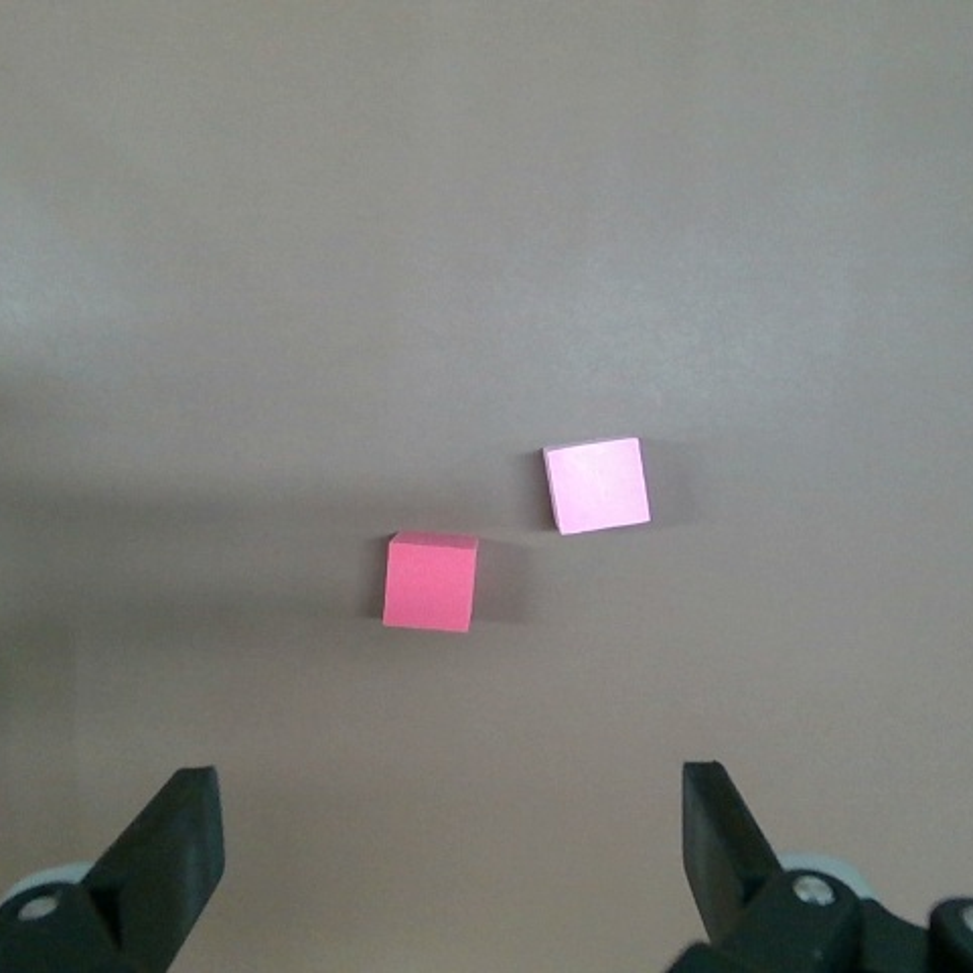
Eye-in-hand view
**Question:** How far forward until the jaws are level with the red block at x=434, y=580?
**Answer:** 37.9 cm.

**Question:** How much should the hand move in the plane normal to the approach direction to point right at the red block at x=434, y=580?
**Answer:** Left 3.5 cm; down 4.7 cm.

